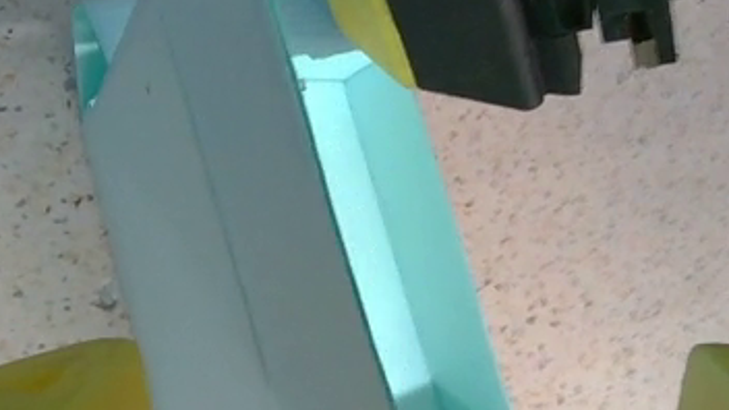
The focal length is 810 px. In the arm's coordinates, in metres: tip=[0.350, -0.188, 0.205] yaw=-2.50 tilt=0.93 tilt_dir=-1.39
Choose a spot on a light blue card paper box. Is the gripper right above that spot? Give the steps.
Light blue card paper box: pixel (239, 214)
Where the gripper would land: (334, 378)
Gap right in the picture ≈ -0.008 m
Gap up in the picture ≈ 0.026 m
Picture right, in the arm's axes = (cos(yaw), sin(yaw)) = (cos(-2.50), sin(-2.50)) = (-0.801, -0.598)
Picture up, in the arm's axes = (-sin(yaw), cos(yaw)) = (0.598, -0.801)
Move = gap right × picture right + gap up × picture up = -0.008 × (-0.801, -0.598) + 0.026 × (0.598, -0.801) = (0.022, -0.016) m
Target = tip + move = (0.350, -0.188) + (0.022, -0.016) = (0.372, -0.204) m
Distance to move = √(0.022² + (-0.016)²) = 0.027 m
Lined up (within 0.02 m)? 0.027 ≥ 0.02, so no
